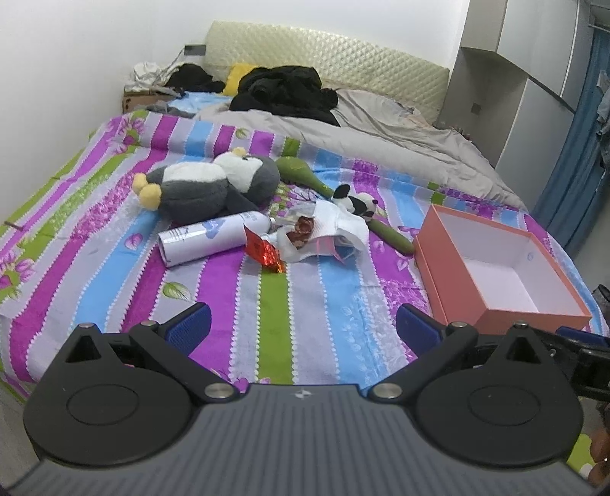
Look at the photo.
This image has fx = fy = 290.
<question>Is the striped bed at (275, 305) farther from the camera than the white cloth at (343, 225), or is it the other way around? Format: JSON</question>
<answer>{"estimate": "white cloth"}</answer>
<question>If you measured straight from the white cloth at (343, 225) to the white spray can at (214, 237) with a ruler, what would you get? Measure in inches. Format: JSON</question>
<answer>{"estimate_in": 9.0}</answer>
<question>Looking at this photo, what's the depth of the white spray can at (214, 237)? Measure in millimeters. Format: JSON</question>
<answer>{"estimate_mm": 472}</answer>
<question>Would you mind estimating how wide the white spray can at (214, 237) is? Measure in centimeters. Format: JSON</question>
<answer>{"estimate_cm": 6.0}</answer>
